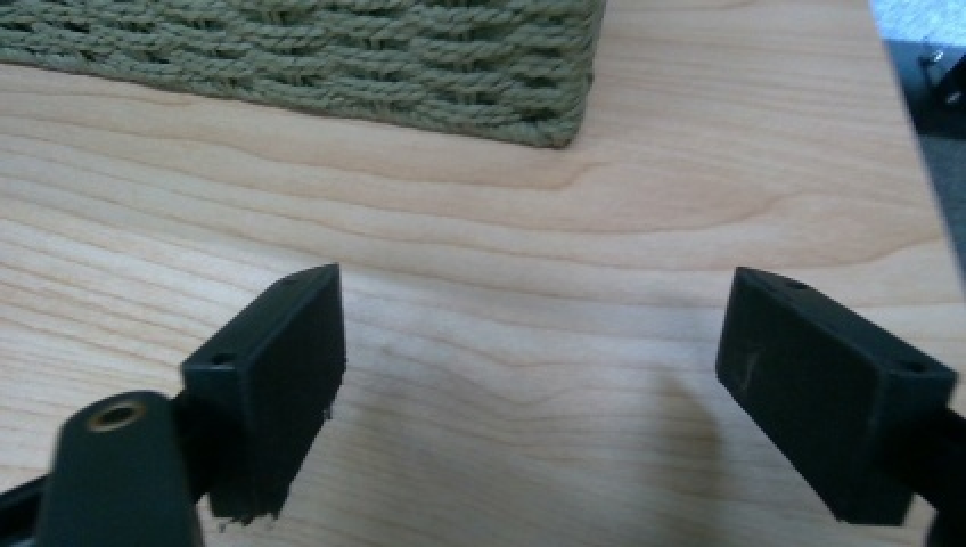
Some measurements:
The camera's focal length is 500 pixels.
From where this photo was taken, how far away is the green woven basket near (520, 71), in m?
0.125 metres
